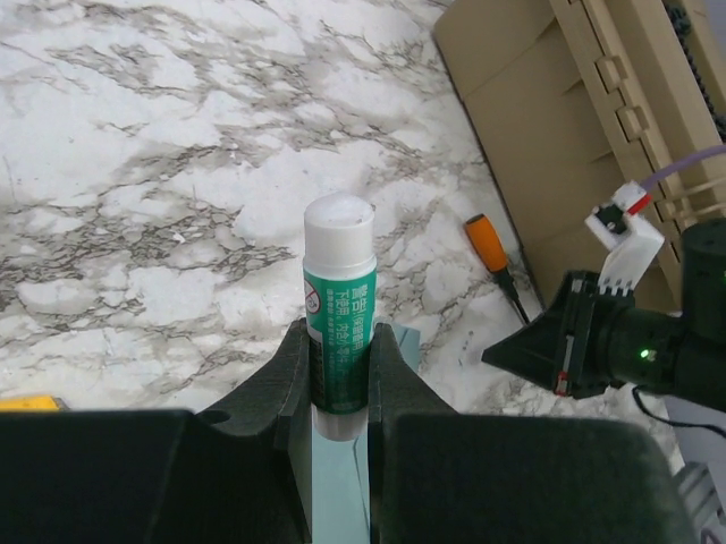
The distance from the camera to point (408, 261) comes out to 44.5 centimeters.
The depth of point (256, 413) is 7.6 centimeters.
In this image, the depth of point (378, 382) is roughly 9.3 centimeters.
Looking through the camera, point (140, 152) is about 32.3 centimeters away.
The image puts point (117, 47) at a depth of 33.3 centimeters.
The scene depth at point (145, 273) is 30.4 centimeters.
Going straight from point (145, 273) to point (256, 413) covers 26.6 centimeters.
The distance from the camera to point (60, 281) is 27.5 centimeters.
